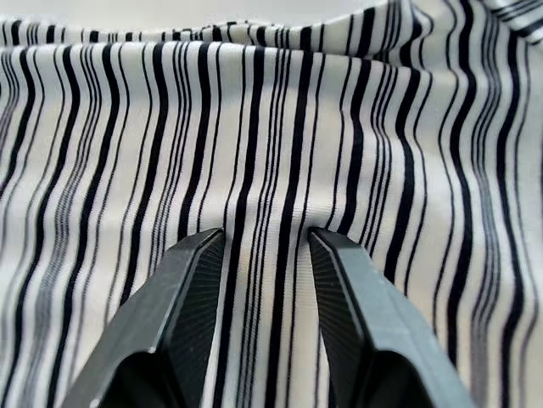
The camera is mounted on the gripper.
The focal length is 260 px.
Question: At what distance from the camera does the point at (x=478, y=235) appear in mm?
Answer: 92 mm

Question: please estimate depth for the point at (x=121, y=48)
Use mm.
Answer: 110 mm

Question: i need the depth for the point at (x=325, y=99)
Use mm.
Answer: 103 mm

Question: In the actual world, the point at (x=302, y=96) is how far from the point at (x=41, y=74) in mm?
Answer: 116 mm

